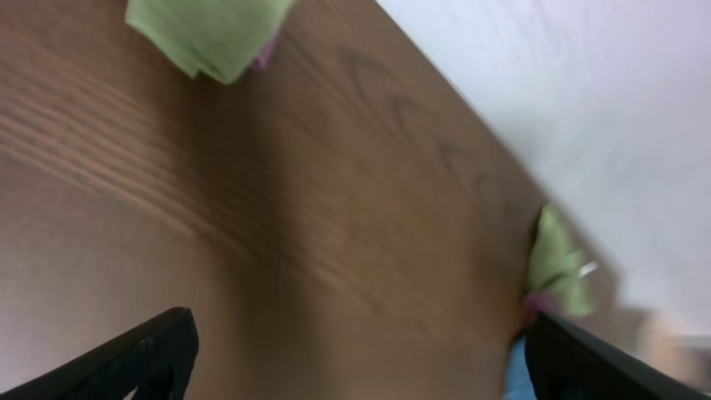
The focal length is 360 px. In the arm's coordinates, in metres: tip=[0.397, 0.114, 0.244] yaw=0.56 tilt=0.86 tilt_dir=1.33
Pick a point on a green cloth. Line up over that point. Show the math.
Green cloth: at (211, 33)
Going straight down, the gripper lands at: (155, 263)
Error right in the image: about 0.020 m
Error up in the image: about 0.182 m
Image right, in the arm's axes = (cos(yaw), sin(yaw)) = (cos(0.56), sin(0.56)) = (0.847, 0.531)
Image up, in the arm's axes = (-sin(yaw), cos(yaw)) = (-0.531, 0.847)
Move = error right * image right + error up * image up = 0.020 * (0.847, 0.531) + 0.182 * (-0.531, 0.847) = (-0.080, 0.165) m
New position = tip + move = (0.397, 0.114) + (-0.080, 0.165) = (0.317, 0.279) m
Length of the move = sqrt((-0.080)^2 + 0.165^2) = 0.183 m
Lined up already (within 0.02 m)? 0.183 >= 0.02, so no
